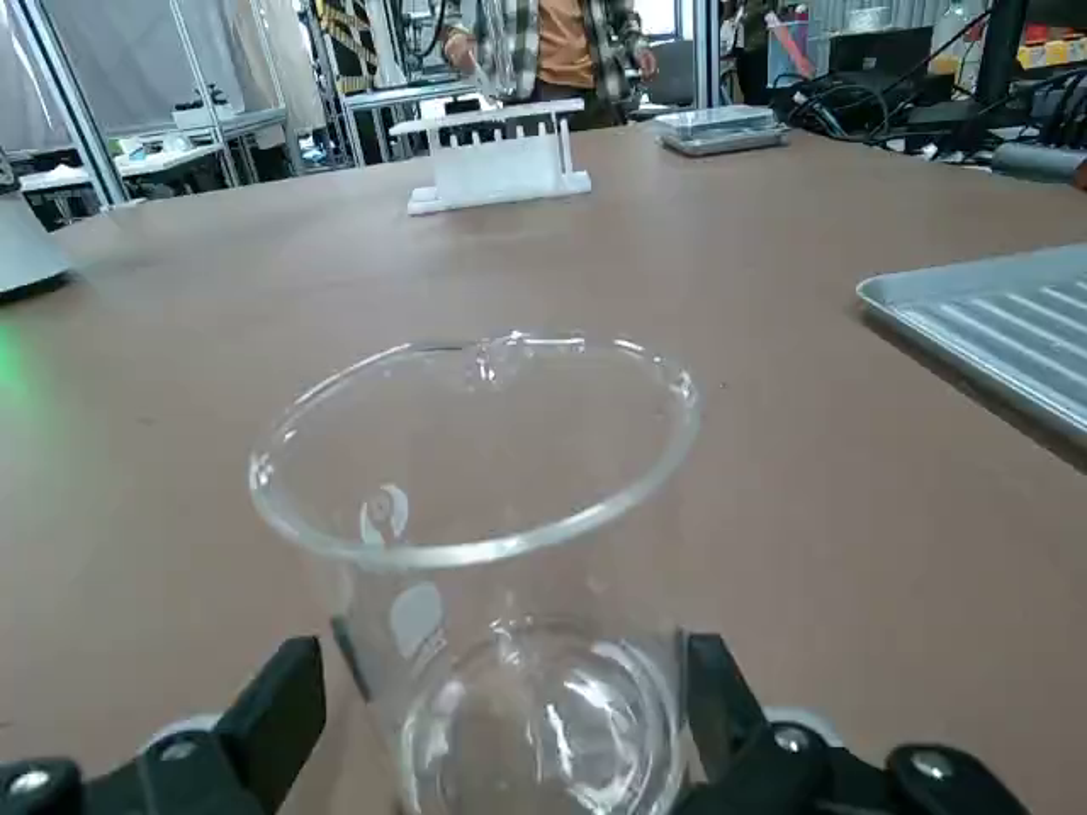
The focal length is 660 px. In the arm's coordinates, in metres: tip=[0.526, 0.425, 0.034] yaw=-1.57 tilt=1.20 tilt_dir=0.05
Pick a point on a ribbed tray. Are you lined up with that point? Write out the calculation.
Ribbed tray: at (1006, 318)
Where the gripper would land if lowered vertically: (524, 711)
Offset right in the image ~ 0.246 m
Offset up in the image ~ 0.211 m
Image right, in the arm's axes = (cos(yaw), sin(yaw)) = (cos(-1.57), sin(-1.57)) = (0.001, -1.000)
Image up, in the arm's axes = (-sin(yaw), cos(yaw)) = (1.000, 0.001)
Move = offset right * image right + offset up * image up = 0.246 * (0.001, -1.000) + 0.211 * (1.000, 0.001) = (0.211, -0.246) m
New position = tip + move = (0.526, 0.425) + (0.211, -0.246) = (0.737, 0.179) m
Length of the move = sqrt(0.211**2 + (-0.246)**2) = 0.324 m
Lined up (within 0.02 m)? 0.324 >= 0.02, so no
